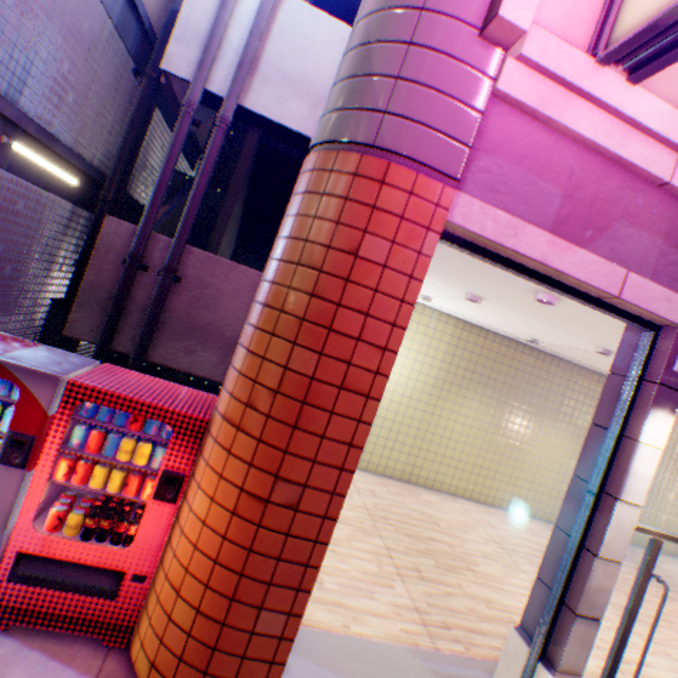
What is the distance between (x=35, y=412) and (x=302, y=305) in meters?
2.23

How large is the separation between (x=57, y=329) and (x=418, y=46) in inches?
332

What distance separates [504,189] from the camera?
11.8 feet

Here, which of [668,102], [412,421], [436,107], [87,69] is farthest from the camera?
[412,421]

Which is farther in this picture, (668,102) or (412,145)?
(668,102)

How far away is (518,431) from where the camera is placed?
12.1 m

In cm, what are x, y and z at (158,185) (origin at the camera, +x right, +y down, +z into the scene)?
(-280, -242, 741)

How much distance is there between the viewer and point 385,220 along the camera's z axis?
3.41m

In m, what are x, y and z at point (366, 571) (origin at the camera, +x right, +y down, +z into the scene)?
(0.43, 3.34, 6.61)

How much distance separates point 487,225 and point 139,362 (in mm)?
6071

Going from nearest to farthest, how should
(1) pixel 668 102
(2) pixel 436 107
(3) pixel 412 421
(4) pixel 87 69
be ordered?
(2) pixel 436 107 → (1) pixel 668 102 → (4) pixel 87 69 → (3) pixel 412 421

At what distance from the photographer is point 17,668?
3.60 metres

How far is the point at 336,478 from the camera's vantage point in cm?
351

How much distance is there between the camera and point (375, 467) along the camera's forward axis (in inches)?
453

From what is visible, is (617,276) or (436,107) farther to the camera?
(617,276)

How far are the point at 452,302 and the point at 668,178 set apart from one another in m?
5.47

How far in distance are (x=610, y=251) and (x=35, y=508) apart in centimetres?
517

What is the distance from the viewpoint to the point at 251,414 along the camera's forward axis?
360 cm

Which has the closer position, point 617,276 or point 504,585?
point 617,276

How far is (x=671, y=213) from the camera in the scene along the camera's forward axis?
3.86 m

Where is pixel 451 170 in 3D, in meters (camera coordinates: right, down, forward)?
(0.87, -1.29, 3.44)

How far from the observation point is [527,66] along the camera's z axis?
134 inches

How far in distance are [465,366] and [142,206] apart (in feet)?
30.4
